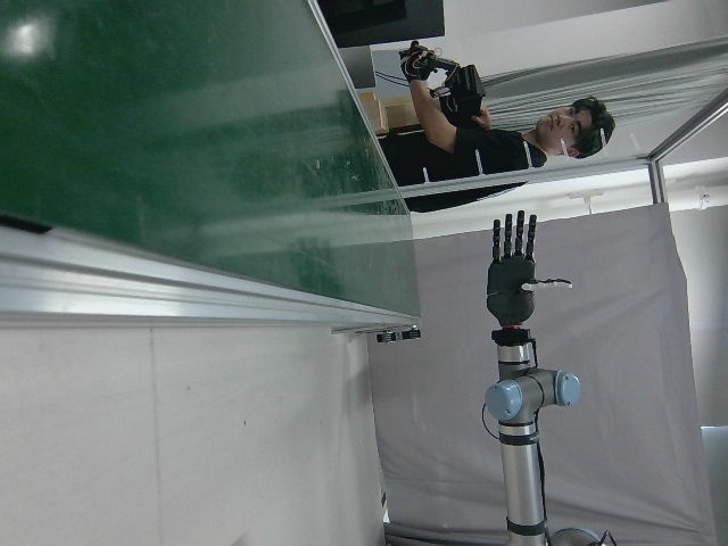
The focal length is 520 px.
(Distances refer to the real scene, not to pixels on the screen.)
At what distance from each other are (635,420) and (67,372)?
5.010 feet

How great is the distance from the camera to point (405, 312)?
995 millimetres

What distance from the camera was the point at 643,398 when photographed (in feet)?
4.93

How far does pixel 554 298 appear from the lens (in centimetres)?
158.1

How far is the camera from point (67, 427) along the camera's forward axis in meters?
0.40

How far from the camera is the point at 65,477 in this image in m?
0.39

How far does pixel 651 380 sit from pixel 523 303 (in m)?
0.57

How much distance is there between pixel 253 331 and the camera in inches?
30.15

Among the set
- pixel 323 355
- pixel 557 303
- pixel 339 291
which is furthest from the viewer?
pixel 557 303

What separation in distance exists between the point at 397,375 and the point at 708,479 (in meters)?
0.91

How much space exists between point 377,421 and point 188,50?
1535mm

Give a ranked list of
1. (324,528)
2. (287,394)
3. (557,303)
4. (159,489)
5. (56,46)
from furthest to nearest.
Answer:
(557,303) > (324,528) > (287,394) > (159,489) > (56,46)

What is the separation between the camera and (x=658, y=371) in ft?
4.93

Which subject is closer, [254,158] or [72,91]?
[72,91]

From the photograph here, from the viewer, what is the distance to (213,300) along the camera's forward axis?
0.692 feet

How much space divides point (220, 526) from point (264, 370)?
0.778 ft

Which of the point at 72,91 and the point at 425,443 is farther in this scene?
the point at 425,443

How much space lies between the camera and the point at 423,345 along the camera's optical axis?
1628mm

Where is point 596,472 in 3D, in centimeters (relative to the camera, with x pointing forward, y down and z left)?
(150.8, 57.5, -66.4)

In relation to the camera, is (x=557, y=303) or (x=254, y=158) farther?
(x=557, y=303)

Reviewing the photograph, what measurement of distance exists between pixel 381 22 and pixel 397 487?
1299 mm

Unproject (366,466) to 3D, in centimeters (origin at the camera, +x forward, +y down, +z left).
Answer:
(143.8, 53.2, -0.3)

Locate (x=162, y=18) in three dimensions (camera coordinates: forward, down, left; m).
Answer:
(0.187, -0.091, 0.073)
